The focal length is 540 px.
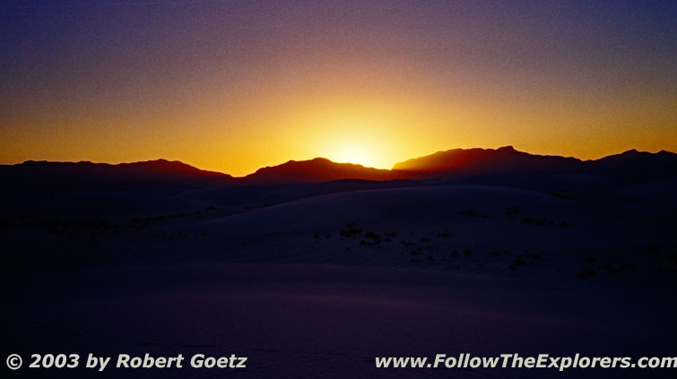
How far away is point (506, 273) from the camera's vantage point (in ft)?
38.7

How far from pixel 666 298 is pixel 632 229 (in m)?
9.52

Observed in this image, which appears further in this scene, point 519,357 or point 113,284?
point 113,284

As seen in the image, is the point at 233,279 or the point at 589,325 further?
the point at 233,279

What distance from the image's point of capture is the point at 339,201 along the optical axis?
2709 centimetres

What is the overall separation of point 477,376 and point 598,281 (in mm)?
7154

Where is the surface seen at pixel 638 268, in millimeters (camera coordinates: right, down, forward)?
(6798, 1787, 12134)

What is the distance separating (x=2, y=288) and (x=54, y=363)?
5.79 metres

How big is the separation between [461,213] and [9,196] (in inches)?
2339

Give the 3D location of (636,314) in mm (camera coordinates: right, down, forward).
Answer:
(4371, 1844, 7870)

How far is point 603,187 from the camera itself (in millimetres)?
61506

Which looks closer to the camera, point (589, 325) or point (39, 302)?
point (589, 325)

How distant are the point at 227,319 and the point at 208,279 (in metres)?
3.94

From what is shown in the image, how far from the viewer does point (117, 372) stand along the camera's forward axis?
5133 millimetres

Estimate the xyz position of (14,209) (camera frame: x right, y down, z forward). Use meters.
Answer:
(-24.85, 1.52, 41.63)

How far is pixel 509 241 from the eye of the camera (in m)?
16.1

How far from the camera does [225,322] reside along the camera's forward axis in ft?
21.9

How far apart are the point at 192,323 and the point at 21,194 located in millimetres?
73148

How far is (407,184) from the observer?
2640 inches

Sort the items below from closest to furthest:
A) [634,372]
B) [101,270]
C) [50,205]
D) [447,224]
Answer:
[634,372] → [101,270] → [447,224] → [50,205]

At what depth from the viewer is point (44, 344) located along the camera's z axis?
583 centimetres

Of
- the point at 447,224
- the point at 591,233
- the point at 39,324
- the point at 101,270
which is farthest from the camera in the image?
the point at 447,224

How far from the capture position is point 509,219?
21.5 meters
